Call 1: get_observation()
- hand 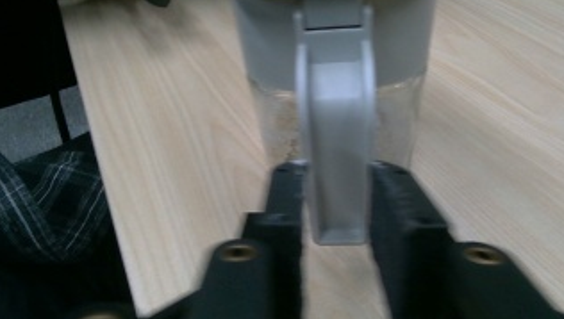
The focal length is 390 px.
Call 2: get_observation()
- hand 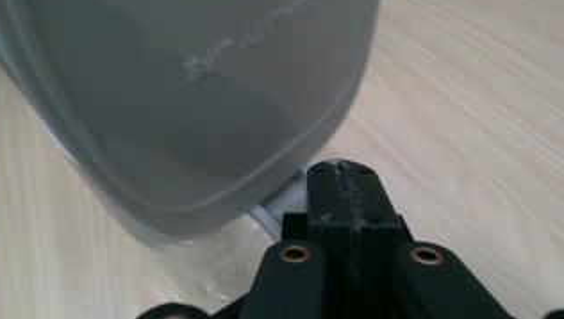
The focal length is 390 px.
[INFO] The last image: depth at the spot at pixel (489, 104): 10 inches.
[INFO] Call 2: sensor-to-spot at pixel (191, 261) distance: 8 inches.
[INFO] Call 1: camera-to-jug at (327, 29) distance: 4 inches.
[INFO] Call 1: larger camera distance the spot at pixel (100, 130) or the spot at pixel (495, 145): The spot at pixel (100, 130).
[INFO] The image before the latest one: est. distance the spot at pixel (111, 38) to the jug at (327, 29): 12 inches.
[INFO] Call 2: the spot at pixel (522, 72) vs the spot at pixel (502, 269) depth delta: 4 inches.
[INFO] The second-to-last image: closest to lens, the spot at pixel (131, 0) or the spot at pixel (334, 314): The spot at pixel (334, 314).
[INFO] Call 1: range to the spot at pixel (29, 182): 12 inches.
